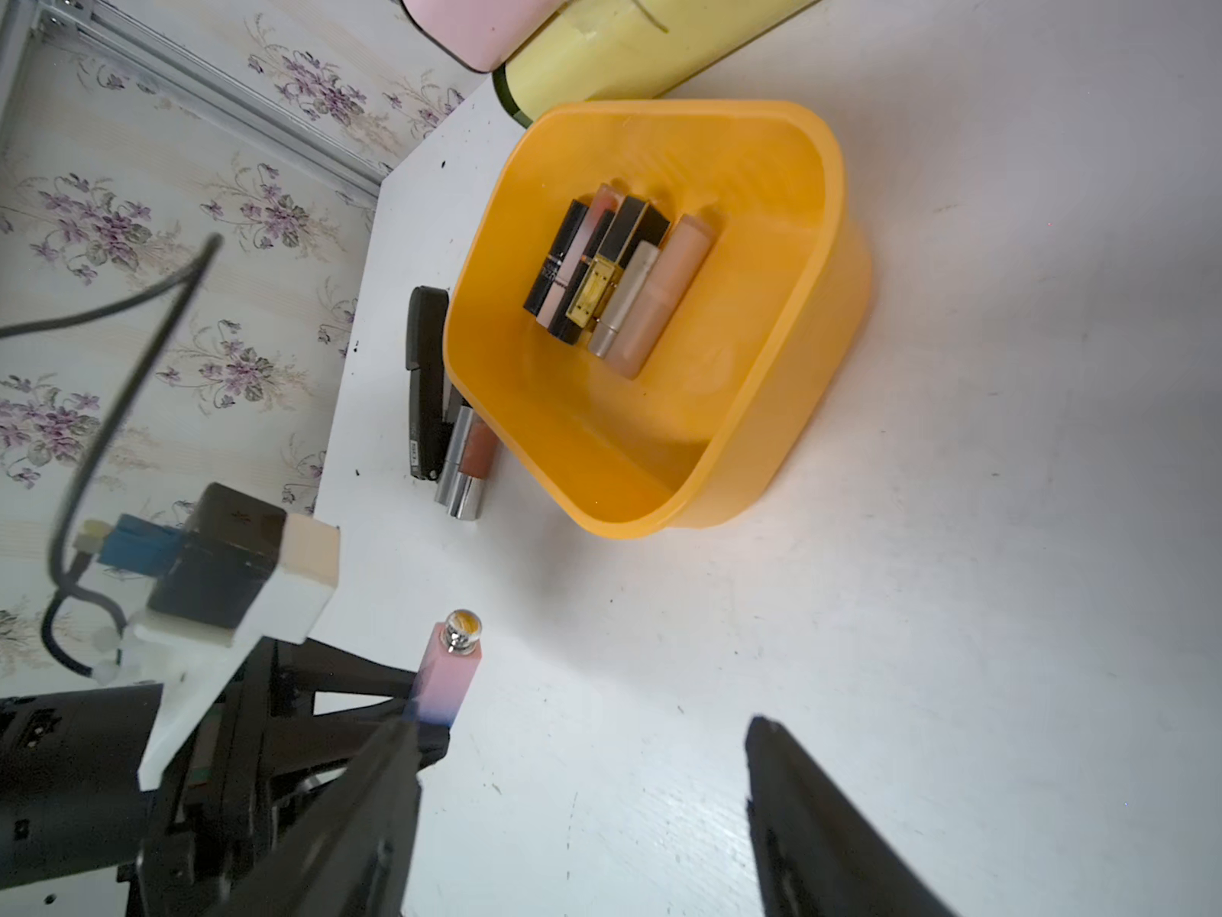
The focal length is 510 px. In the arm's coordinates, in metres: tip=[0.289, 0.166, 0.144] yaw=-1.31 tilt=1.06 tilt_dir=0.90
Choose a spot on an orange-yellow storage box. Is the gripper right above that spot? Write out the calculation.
Orange-yellow storage box: at (787, 444)
Going straight down, the gripper lands at: (857, 695)
Error right in the image ≈ -0.008 m
Error up in the image ≈ 0.089 m
Image right, in the arm's axes = (cos(yaw), sin(yaw)) = (cos(-1.31), sin(-1.31)) = (0.258, -0.966)
Image up, in the arm's axes = (-sin(yaw), cos(yaw)) = (0.966, 0.258)
Move = error right × image right + error up × image up = -0.008 × (0.258, -0.966) + 0.089 × (0.966, 0.258) = (0.084, 0.031) m
Target = tip + move = (0.289, 0.166) + (0.084, 0.031) = (0.373, 0.197) m
Distance to move = √(0.084² + 0.031²) = 0.090 m
Lined up (within 0.02 m)? 0.090 ≥ 0.02, so no
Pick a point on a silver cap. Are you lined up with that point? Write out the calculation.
Silver cap: at (469, 465)
Going straight down, the gripper lands at: (857, 695)
Error right in the image ≈ -0.249 m
Error up in the image ≈ 0.131 m
Image right, in the arm's axes = (cos(yaw), sin(yaw)) = (cos(-1.31), sin(-1.31)) = (0.258, -0.966)
Image up, in the arm's axes = (-sin(yaw), cos(yaw)) = (0.966, 0.258)
Move = error right × image right + error up × image up = -0.249 × (0.258, -0.966) + 0.131 × (0.966, 0.258) = (0.062, 0.274) m
Target = tip + move = (0.289, 0.166) + (0.062, 0.274) = (0.351, 0.440) m
Distance to move = √(0.062² + 0.274²) = 0.281 m
Lined up (within 0.02 m)? 0.281 ≥ 0.02, so no
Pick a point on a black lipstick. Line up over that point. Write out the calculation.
Black lipstick: at (546, 277)
Going straight down, the gripper lands at: (857, 695)
Error right in the image ≈ -0.157 m
Error up in the image ≈ 0.237 m
Image right, in the arm's axes = (cos(yaw), sin(yaw)) = (cos(-1.31), sin(-1.31)) = (0.258, -0.966)
Image up, in the arm's axes = (-sin(yaw), cos(yaw)) = (0.966, 0.258)
Move = error right × image right + error up × image up = -0.157 × (0.258, -0.966) + 0.237 × (0.966, 0.258) = (0.188, 0.213) m
Target = tip + move = (0.289, 0.166) + (0.188, 0.213) = (0.477, 0.379) m
Distance to move = √(0.188² + 0.213²) = 0.284 m
Already lined up (within 0.02 m)? 0.284 ≥ 0.02, so no
